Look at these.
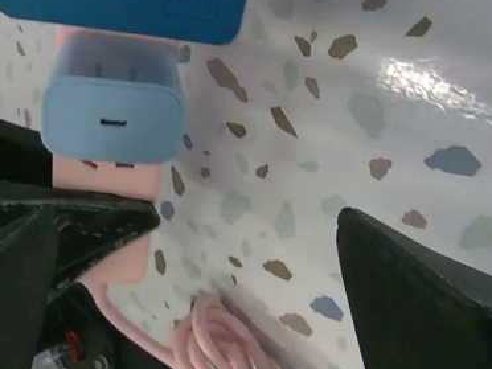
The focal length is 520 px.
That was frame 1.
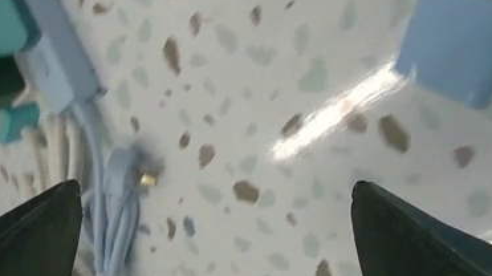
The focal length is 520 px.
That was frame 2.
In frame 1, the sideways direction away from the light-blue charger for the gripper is right.
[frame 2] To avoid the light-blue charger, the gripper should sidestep left.
